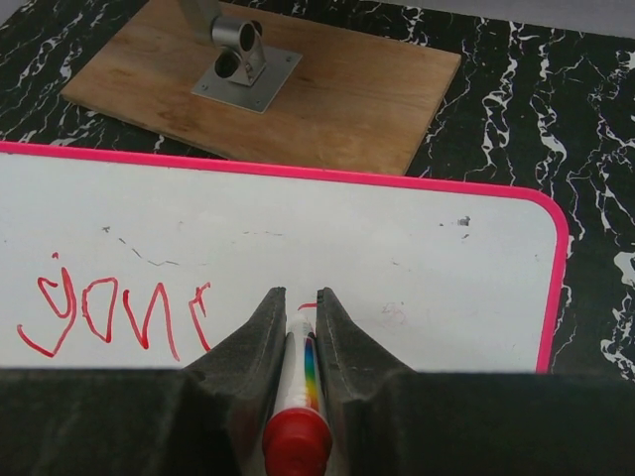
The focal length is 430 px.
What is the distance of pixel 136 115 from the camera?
49.9cm

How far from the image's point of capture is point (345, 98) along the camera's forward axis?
1.544 ft

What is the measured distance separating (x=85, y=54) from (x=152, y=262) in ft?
1.658

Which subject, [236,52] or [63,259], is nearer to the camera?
[63,259]

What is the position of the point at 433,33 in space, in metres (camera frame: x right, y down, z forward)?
(0.139, -0.247, 0.521)

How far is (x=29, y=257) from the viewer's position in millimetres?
220

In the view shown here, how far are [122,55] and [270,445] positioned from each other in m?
0.603

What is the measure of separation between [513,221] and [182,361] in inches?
7.27

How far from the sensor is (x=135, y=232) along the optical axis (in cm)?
21.9

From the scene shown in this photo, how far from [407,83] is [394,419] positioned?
0.481m

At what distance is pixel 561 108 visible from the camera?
449mm

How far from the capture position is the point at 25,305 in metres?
0.221

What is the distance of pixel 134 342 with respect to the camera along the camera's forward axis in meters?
0.223

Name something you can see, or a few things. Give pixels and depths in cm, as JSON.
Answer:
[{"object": "metal fitting", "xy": [237, 54], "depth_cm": 45.4}, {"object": "board", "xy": [381, 258], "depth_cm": 21.9}]

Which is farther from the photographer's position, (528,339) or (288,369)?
(528,339)

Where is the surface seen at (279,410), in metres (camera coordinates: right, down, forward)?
(-0.008, 0.034, 0.084)

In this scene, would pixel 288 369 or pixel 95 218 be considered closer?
pixel 288 369

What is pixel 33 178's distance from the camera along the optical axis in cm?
21.6
